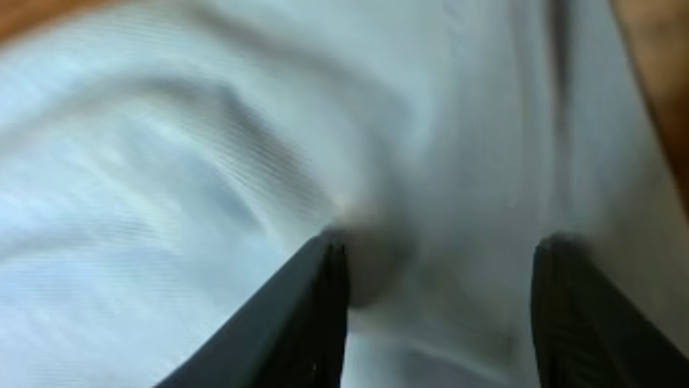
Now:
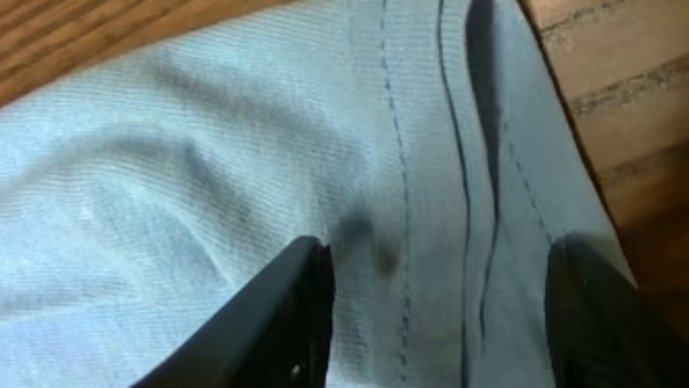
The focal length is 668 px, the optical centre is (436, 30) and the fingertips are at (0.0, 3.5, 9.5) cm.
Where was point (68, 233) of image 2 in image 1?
[90, 174]
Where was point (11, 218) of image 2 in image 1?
[27, 157]
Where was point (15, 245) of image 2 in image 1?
[30, 185]
